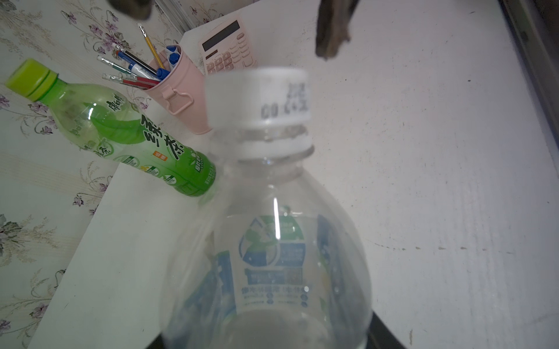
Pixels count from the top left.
I'm trying to figure out how much farther back the spot at column 365, row 176 is than the spot at column 455, row 320. Any idea (centimeters)?
Roughly 7.4 centimeters farther from the camera.
I'm trying to figure out how much farther back the spot at column 62, row 44 is than the spot at column 356, row 53. Any idea (centimeters)?
Roughly 10.1 centimeters farther from the camera.
I'm trying to figure out how much farther back the spot at column 262, row 42 is than the spot at column 164, row 263. Any idea (centimeters)?
Roughly 13.5 centimeters farther from the camera.
How far does the camera sit from the spot at column 451, row 233 (centimeters)?
I'd estimate 18.5 centimeters.
In the actual world, the spot at column 262, row 42 is how far from the spot at column 451, row 233 (centimeters)?
Approximately 45.4 centimeters.
